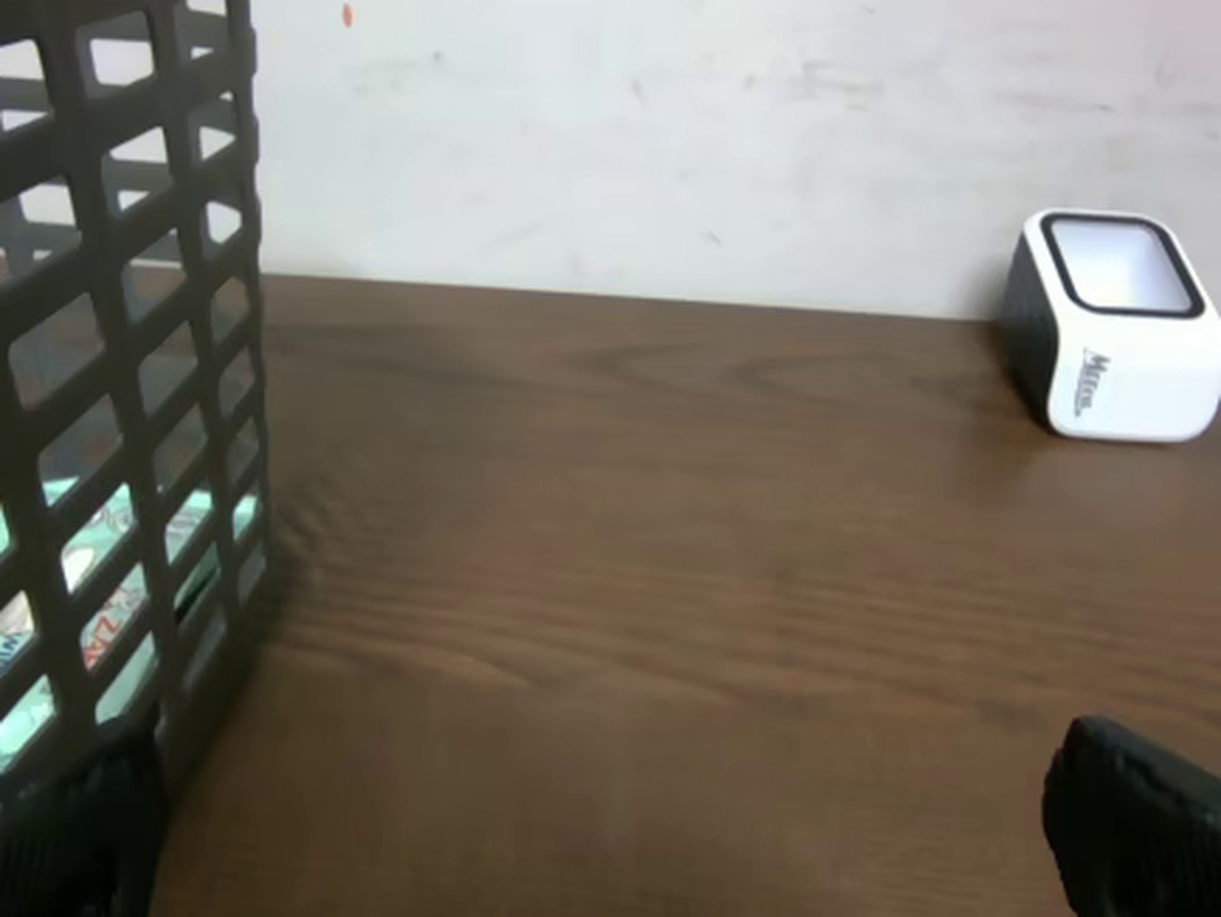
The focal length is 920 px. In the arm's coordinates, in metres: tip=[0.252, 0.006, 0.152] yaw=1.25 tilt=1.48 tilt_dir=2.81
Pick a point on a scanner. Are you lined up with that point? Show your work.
Scanner: pixel (1118, 327)
Where the gripper would land if it went straight down: below the image
Gap right in the image ≈ 0.262 m
Gap up in the image ≈ 0.351 m
Image right, in the arm's axes = (cos(yaw), sin(yaw)) = (cos(1.25), sin(1.25)) = (0.315, 0.949)
Image up, in the arm's axes = (-sin(yaw), cos(yaw)) = (-0.949, 0.315)
Move = gap right × image right + gap up × image up = 0.262 × (0.315, 0.949) + 0.351 × (-0.949, 0.315) = (-0.251, 0.359) m
New position = tip + move = (0.252, 0.006) + (-0.251, 0.359) = (0.001, 0.365) m
Length of the move = √((-0.251)² + 0.359²) = 0.438 m
Lined up (within 0.02 m)? 0.438 ≥ 0.02, so no
